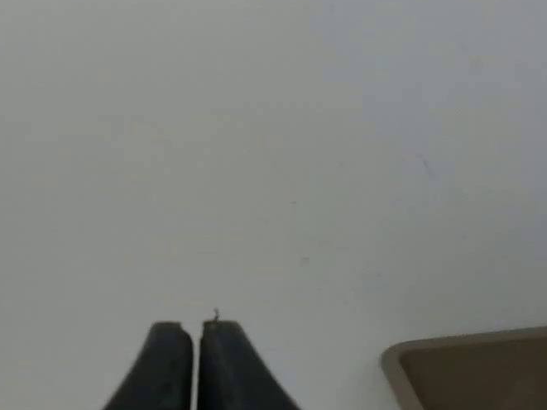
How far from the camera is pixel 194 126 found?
53.2 cm

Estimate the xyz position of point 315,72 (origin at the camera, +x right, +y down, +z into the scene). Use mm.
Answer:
(30, -95, 537)

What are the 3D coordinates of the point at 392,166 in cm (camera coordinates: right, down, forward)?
(8.7, -2.9, 56.9)

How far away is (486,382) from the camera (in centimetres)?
60.4

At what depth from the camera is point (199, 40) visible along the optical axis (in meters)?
0.51

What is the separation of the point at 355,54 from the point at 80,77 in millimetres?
194

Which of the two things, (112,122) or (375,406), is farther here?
(375,406)

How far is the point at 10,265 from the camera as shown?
53.8cm

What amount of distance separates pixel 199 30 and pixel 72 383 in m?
0.29

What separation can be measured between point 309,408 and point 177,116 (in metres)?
0.26

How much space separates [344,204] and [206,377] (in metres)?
0.47

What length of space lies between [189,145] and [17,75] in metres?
0.13

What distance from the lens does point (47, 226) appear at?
53.4cm

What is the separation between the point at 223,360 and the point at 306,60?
45.1 cm

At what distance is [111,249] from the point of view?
54.8cm

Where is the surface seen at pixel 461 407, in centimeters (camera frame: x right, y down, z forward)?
(14.3, 15.6, 60.5)

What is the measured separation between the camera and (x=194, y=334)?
0.11 m

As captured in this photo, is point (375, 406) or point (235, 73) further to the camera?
point (375, 406)

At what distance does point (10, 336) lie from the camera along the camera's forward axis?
55.5 cm

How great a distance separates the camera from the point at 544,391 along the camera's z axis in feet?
2.02

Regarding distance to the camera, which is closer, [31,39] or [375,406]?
[31,39]
